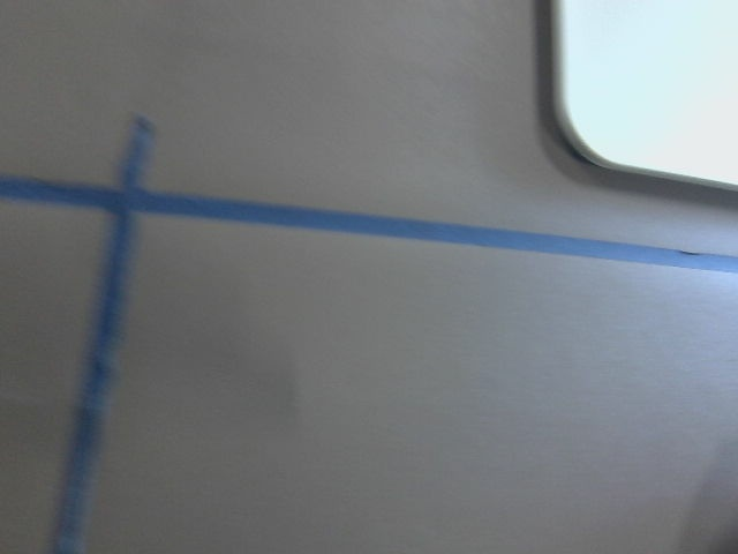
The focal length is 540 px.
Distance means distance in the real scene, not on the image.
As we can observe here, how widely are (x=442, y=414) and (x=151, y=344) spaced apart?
0.430 feet

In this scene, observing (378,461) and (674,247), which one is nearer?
(378,461)

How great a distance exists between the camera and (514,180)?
283 mm

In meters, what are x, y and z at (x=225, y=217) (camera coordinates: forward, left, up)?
(0.231, 0.062, 0.027)

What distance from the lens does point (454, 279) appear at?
0.861 feet

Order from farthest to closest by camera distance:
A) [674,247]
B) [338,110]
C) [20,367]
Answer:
[674,247] > [338,110] > [20,367]

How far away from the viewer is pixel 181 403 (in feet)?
0.705

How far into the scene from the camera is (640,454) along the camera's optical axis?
280mm

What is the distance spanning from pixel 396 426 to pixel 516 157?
153 millimetres

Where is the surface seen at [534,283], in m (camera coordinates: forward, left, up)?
(0.277, -0.085, -0.002)

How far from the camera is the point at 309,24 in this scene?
0.260 meters

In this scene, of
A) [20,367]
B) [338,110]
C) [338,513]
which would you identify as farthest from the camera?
[338,110]

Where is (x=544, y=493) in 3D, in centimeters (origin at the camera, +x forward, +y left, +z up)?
(25.9, -8.5, -10.3)

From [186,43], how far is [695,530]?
0.353 m

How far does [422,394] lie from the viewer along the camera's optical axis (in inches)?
9.76

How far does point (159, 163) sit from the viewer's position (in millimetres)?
227

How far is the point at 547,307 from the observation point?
0.908ft

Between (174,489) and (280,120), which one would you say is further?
(280,120)

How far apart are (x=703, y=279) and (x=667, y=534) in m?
0.144

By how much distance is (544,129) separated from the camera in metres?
0.294

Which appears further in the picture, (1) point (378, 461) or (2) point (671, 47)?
(2) point (671, 47)

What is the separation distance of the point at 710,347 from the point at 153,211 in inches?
12.04

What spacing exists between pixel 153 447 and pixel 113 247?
81mm
